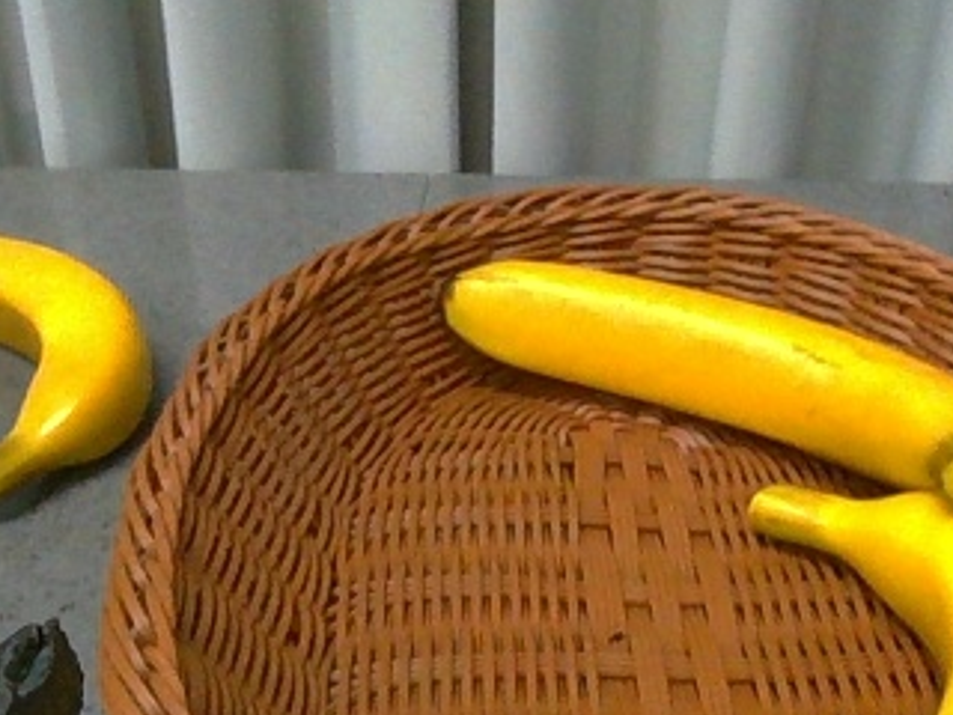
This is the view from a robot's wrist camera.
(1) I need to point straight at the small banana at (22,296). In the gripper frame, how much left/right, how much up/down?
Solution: 160 millimeters to the left / 127 millimeters down
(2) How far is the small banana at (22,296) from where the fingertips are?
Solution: 383 millimeters
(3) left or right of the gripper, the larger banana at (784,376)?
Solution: right
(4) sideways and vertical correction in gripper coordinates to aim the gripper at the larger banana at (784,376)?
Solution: 100 millimeters to the right / 110 millimeters down
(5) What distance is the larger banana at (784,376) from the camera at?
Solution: 359 millimeters
